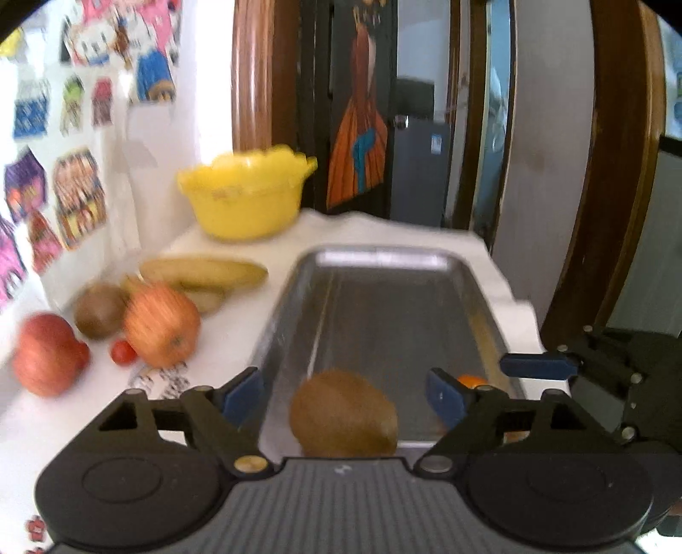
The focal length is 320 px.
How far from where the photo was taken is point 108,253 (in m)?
0.311

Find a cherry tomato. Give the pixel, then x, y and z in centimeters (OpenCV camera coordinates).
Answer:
(123, 350), at (-19.0, 4.8, 22.0)

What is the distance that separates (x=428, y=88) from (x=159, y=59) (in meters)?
2.071

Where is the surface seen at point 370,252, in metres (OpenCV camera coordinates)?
(0.032, -0.052, 0.390)

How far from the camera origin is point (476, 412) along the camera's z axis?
82 millimetres

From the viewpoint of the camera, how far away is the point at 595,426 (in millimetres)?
58

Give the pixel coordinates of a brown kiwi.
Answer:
(344,414)

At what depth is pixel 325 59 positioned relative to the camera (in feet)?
2.190

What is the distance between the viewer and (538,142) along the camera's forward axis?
103.3cm

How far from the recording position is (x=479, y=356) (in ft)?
0.822

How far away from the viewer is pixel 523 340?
270 mm

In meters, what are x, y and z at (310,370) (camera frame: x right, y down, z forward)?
(-0.026, 0.058, 0.237)

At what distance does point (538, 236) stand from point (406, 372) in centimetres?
118.8

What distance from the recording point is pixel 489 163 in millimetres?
2038

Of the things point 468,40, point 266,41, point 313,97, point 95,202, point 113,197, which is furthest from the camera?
point 468,40

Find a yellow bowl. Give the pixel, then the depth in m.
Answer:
[246,196], 0.378 m

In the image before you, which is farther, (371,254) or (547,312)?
(547,312)

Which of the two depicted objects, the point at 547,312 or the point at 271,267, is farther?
the point at 547,312

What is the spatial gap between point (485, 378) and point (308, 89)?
2.426 ft

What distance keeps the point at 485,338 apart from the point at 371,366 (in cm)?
10.7

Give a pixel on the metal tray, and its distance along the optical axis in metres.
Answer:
(383,306), 0.315 metres
